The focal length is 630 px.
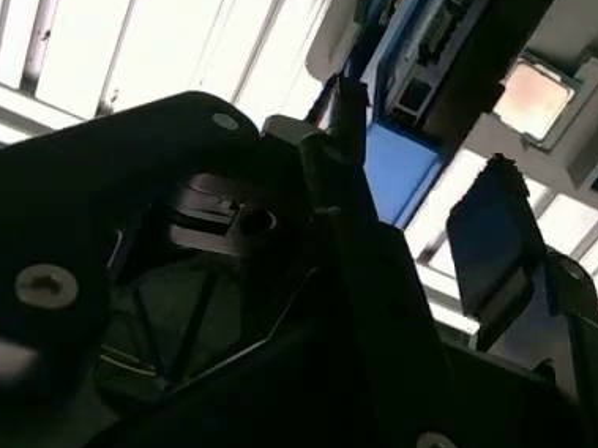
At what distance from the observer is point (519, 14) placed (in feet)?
0.457

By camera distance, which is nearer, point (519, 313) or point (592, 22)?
point (519, 313)

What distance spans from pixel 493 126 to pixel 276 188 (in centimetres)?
23.4

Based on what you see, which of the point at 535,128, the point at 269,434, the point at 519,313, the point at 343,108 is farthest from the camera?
the point at 535,128

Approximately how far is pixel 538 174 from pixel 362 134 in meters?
0.230

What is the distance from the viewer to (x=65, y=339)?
0.214ft

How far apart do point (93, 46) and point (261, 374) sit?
0.292 m

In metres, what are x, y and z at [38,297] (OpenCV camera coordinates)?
(-0.027, 0.007, 0.068)

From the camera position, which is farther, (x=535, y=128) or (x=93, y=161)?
(x=535, y=128)

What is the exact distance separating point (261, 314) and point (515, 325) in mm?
48

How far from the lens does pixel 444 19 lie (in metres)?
0.144

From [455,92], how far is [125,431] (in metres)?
0.117

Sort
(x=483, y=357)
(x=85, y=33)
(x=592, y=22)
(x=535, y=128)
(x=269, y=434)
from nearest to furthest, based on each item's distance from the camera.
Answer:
(x=269, y=434) < (x=483, y=357) < (x=592, y=22) < (x=535, y=128) < (x=85, y=33)

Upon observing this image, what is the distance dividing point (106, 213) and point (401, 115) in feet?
0.305

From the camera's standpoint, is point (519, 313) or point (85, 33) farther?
point (85, 33)

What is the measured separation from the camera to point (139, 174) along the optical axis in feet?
0.297

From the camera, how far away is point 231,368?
0.245 feet

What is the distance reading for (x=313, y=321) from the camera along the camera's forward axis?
8.6cm

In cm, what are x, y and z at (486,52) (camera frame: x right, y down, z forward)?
(4.5, -4.1, 14.6)

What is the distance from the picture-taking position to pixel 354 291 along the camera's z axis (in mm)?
80

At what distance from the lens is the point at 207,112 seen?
0.356ft

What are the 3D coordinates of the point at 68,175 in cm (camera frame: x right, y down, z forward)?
(-3.0, -0.6, 8.5)

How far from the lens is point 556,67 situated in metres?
0.289
